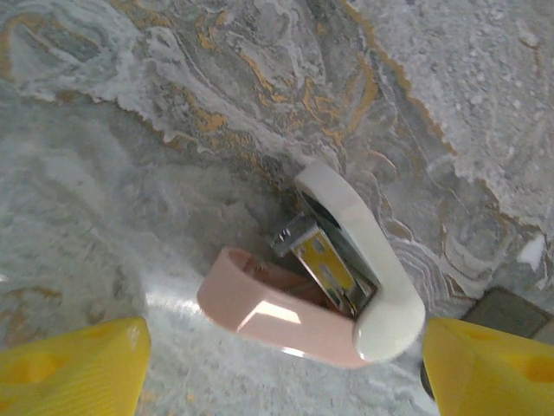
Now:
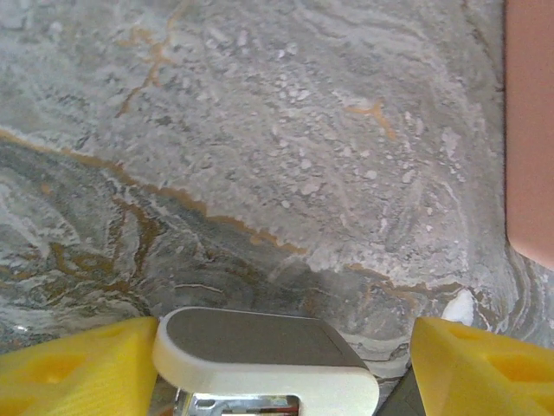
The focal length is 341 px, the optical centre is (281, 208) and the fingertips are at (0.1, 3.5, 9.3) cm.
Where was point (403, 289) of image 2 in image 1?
[504, 216]
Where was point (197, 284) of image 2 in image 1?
[383, 155]
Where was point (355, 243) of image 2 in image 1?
[488, 160]
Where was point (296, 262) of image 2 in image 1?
[448, 161]
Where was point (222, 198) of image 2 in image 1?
[422, 84]
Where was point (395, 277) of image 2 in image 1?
[502, 204]
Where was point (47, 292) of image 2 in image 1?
[288, 120]
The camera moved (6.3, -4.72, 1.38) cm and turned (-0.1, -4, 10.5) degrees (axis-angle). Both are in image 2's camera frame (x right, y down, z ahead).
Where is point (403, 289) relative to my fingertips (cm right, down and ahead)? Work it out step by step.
Match in image 1: (504, 216)
Lens distortion: small
Without the rotation = (504, 216) rotated by (0.1, 4, -10.5) degrees = (537, 171)
Disparity in x = 537 - 403 = 134 px
Pixels from centre = 537 - 281 = 256 px
Depth = (focal length * move right - pixels from centre * move ahead) / disparity = (341 * 6.3 - 256 * 1.38) / 134 = (2148.3 - 353.28) / 134 = 1795.02 / 134 = 13.4 cm
Right of the camera = (x - centre x) * depth / focal length = (403 - 281) * 13.4 / 341 = 4.8 cm
Down from the camera = (y - centre y) * depth / focal length = (289 - 208) * 13.4 / 341 = 3.2 cm
Offset = (right, down, depth) - fingertips = (4.8, 3.2, 13.4) - (0.1, 3.5, 9.3) = (4.7, -0.3, 4.1) cm
Between the fingers? no
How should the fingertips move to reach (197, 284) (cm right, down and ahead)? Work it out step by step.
Match in image 1: (383, 155)
Lens distortion: small
Without the rotation = (383, 155) rotated by (0.1, 4, -10.5) degrees = (398, 133)
Disparity in x = 398 - 197 = 201 px
Pixels from centre = 398 - 281 = 117 px
Depth = (focal length * move right - pixels from centre * move ahead) / disparity = (341 * 6.3 - 117 * 1.38) / 201 = (2148.3 - 161.46) / 201 = 1986.84 / 201 = 9.9 cm
Right of the camera = (x - centre x) * depth / focal length = (197 - 281) * 9.9 / 341 = -2.4 cm
Down from the camera = (y - centre y) * depth / focal length = (284 - 208) * 9.9 / 341 = 2.2 cm
Offset = (right, down, depth) - fingertips = (-2.4, 2.2, 9.9) - (0.1, 3.5, 9.3) = (-2.5, -1.3, 0.6) cm
Between the fingers? maybe
